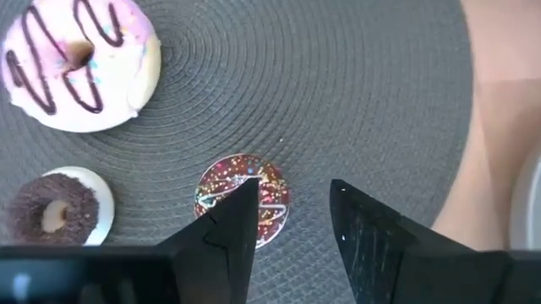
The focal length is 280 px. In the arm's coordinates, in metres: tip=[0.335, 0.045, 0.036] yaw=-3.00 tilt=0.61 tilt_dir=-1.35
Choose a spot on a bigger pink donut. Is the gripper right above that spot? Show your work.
Bigger pink donut: pixel (76, 62)
Going straight down, the gripper lands at: (295, 204)
Offset right in the picture ~ -0.118 m
Offset up in the picture ~ 0.074 m
Picture right, in the arm's axes = (cos(yaw), sin(yaw)) = (cos(-3.00), sin(-3.00)) = (-0.990, -0.141)
Picture up, in the arm's axes = (-sin(yaw), cos(yaw)) = (0.141, -0.990)
Move = offset right * picture right + offset up * picture up = -0.118 * (-0.990, -0.141) + 0.074 * (0.141, -0.990) = (0.127, -0.057) m
Target = tip + move = (0.335, 0.045) + (0.127, -0.057) = (0.462, -0.012) m
Length of the move = sqrt(0.127**2 + (-0.057)**2) = 0.139 m
Lined up (within 0.02 m)? 0.139 >= 0.02, so no
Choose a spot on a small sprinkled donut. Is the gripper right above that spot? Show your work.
Small sprinkled donut: pixel (272, 192)
Going straight down, the gripper lands at: (295, 204)
Offset right in the picture ~ -0.011 m
Offset up in the picture ~ 0.005 m
Picture right, in the arm's axes = (cos(yaw), sin(yaw)) = (cos(-3.00), sin(-3.00)) = (-0.990, -0.141)
Picture up, in the arm's axes = (-sin(yaw), cos(yaw)) = (0.141, -0.990)
Move = offset right * picture right + offset up * picture up = -0.011 * (-0.990, -0.141) + 0.005 * (0.141, -0.990) = (0.012, -0.003) m
Target = tip + move = (0.335, 0.045) + (0.012, -0.003) = (0.347, 0.042) m
Length of the move = sqrt(0.012**2 + (-0.003)**2) = 0.012 m
Lined up (within 0.02 m)? 0.012 < 0.02, so yes
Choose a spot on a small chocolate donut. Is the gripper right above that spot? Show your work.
Small chocolate donut: pixel (55, 210)
Going straight down, the gripper lands at: (295, 204)
Offset right in the picture ~ -0.119 m
Offset up in the picture ~ -0.004 m
Picture right, in the arm's axes = (cos(yaw), sin(yaw)) = (cos(-3.00), sin(-3.00)) = (-0.990, -0.141)
Picture up, in the arm's axes = (-sin(yaw), cos(yaw)) = (0.141, -0.990)
Move = offset right * picture right + offset up * picture up = -0.119 * (-0.990, -0.141) + (-0.004) * (0.141, -0.990) = (0.117, 0.021) m
Target = tip + move = (0.335, 0.045) + (0.117, 0.021) = (0.452, 0.066) m
Length of the move = sqrt(0.117**2 + 0.021**2) = 0.119 m
Lined up (within 0.02 m)? 0.119 >= 0.02, so no
